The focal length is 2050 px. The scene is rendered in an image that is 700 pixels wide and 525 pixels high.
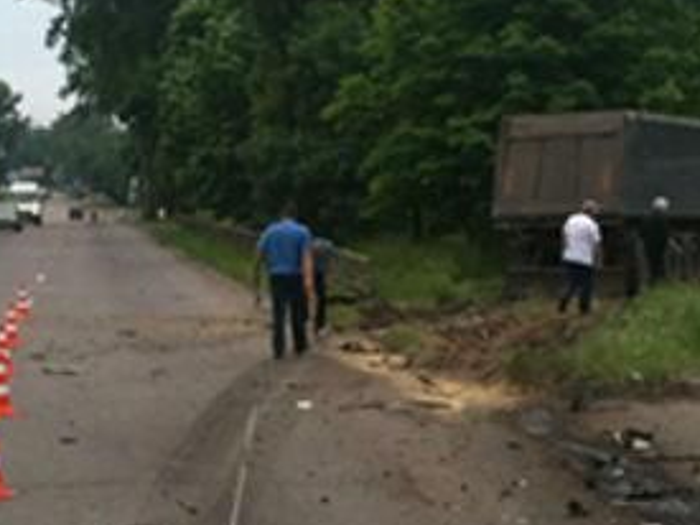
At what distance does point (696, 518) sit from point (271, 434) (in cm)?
518

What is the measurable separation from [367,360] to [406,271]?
57.2ft

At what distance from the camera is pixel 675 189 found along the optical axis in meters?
33.3

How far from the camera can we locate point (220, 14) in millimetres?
75958

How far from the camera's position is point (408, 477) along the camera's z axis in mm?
14101

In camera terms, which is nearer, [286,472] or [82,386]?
[286,472]

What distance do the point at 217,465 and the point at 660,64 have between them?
26999 millimetres

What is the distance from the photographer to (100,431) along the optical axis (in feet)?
56.0

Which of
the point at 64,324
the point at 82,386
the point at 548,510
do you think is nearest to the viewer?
the point at 548,510

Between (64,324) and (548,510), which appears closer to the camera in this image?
(548,510)

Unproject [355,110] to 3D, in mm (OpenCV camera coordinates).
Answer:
(124, -3410, 46508)

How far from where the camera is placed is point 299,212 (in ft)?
184

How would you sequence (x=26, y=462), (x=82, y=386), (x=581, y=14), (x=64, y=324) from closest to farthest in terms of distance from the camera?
(x=26, y=462)
(x=82, y=386)
(x=64, y=324)
(x=581, y=14)

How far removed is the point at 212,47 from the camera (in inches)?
2815

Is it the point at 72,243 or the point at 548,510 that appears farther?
the point at 72,243

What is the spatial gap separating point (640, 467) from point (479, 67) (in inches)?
1031

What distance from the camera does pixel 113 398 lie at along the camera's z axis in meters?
19.8

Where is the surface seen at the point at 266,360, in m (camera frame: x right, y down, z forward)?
(-0.98, 1.15, 24.14)

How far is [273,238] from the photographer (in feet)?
80.3

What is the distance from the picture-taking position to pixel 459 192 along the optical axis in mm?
41745

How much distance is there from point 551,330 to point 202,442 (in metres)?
9.20

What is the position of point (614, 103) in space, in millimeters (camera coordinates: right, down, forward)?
(5195, -3123, 40209)

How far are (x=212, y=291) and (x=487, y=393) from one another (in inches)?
836
